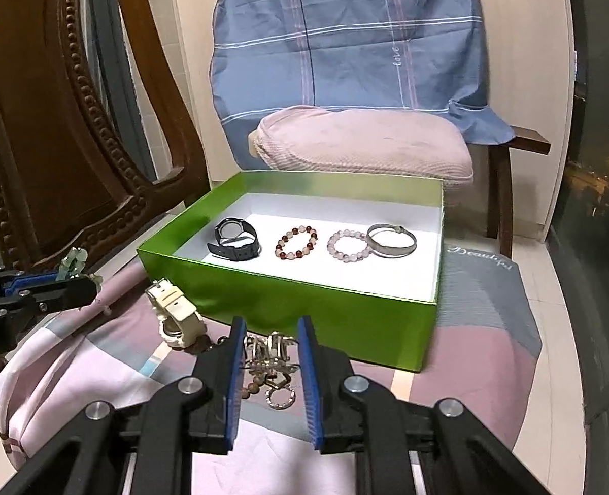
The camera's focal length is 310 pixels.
How far away from the viewer does the cream watch at (175, 318) sit? In centimeters, please. Use a full sentence.

The depth at the cream watch at (175, 318) is 22.4 centimetres.

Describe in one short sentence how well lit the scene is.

The scene is brightly lit, so the objects are easy to make out.

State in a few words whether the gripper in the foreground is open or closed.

Partly open

What is the depth value of the draped blue plaid cloth at (345, 19)? In centimeters, please. Use a full sentence.

The draped blue plaid cloth at (345, 19) is at a depth of 83.5 centimetres.

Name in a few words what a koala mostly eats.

Eucalyptus leaves

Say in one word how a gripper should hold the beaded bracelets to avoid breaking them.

Gently

